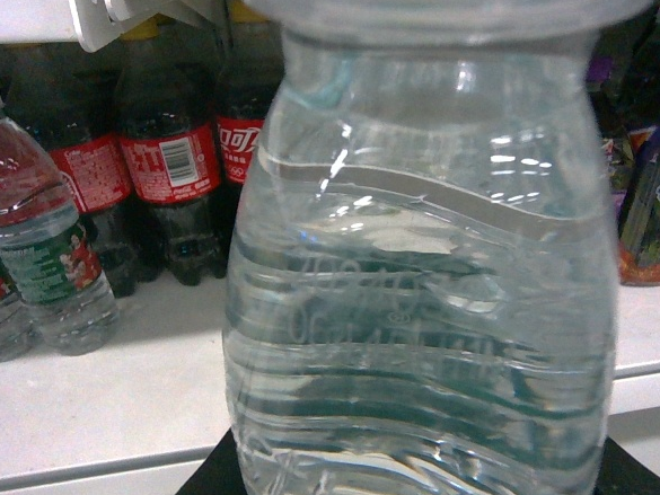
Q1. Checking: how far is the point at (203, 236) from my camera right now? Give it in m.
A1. around 0.44 meters

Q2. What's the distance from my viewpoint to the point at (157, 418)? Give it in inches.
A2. around 13 inches

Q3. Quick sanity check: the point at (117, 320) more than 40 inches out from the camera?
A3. no

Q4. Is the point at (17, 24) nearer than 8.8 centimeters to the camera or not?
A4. no

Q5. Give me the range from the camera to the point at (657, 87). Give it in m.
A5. around 0.36 meters

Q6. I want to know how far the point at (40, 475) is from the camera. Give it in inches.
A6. around 12 inches

